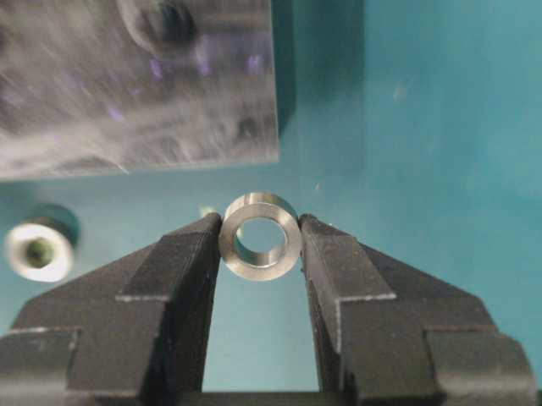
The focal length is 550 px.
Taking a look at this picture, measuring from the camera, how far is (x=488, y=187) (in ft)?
0.81

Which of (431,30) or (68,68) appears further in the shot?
(431,30)

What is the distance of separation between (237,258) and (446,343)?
3.72 inches

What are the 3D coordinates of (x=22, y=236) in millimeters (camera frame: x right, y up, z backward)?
(-105, -10, -234)

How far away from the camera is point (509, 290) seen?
0.27 meters

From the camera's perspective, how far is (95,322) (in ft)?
0.27

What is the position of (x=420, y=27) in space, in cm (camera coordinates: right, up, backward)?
(6.0, 7.4, -22.1)

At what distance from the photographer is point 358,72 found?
0.23 m

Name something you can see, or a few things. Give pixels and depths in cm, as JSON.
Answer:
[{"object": "washer", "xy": [259, 236], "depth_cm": 24.7}, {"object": "plate", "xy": [136, 92], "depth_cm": 20.0}]

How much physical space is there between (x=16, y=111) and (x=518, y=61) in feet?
0.65

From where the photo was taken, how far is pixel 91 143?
8.07 inches

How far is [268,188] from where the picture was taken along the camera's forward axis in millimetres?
240

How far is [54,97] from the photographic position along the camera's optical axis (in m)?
0.20

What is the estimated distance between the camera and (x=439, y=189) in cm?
24.4

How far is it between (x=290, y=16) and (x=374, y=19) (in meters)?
0.03

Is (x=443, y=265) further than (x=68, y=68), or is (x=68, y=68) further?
(x=443, y=265)

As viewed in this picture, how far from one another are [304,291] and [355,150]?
7.0cm

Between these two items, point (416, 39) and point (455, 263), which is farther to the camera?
point (455, 263)
